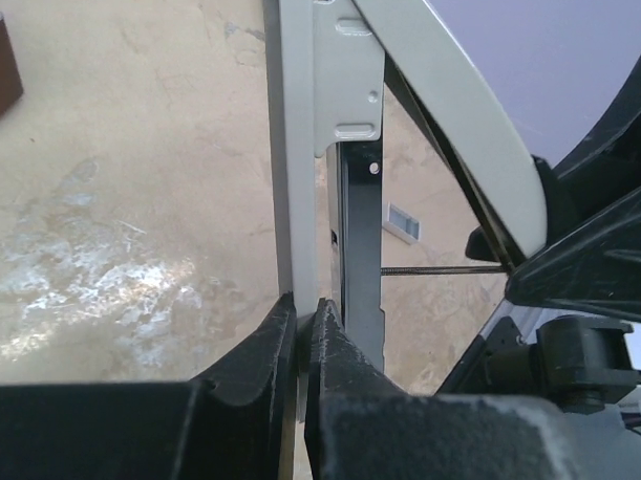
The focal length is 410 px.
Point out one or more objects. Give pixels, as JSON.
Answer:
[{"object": "thin rod", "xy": [440, 269]}]

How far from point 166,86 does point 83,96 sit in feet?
0.237

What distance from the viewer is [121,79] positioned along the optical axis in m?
0.344

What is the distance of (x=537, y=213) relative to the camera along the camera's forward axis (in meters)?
0.141

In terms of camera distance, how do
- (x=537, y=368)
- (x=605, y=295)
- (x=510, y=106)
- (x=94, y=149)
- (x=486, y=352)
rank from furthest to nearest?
1. (x=510, y=106)
2. (x=486, y=352)
3. (x=537, y=368)
4. (x=94, y=149)
5. (x=605, y=295)

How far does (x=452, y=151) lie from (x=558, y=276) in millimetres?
65

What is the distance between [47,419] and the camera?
3.2 centimetres

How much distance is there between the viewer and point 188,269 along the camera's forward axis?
31.8 centimetres

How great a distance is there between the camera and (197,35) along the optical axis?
0.415 meters

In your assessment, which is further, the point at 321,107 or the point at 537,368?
the point at 537,368

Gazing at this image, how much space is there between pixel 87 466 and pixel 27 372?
0.265 metres

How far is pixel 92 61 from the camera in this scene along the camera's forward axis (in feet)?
1.099

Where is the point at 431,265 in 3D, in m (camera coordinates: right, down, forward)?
(0.139, 0.032, 0.507)

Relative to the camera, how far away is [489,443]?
0.030m

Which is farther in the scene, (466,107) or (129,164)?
(129,164)

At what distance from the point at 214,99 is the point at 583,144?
32.2 centimetres

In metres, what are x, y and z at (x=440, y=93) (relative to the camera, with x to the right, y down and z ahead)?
(0.035, -0.042, 0.117)

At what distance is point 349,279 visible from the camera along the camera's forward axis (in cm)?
14.1
